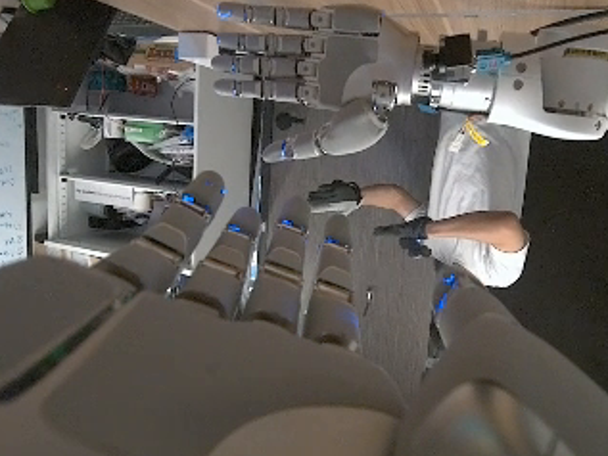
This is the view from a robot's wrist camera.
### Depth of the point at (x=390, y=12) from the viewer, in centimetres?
roughly 57.0 cm

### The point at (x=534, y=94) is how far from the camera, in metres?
roughly 0.395 m

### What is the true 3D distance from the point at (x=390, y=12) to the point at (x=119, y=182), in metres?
roughly 1.852 m

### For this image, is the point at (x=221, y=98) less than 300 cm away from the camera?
yep

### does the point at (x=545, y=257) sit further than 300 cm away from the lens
nope

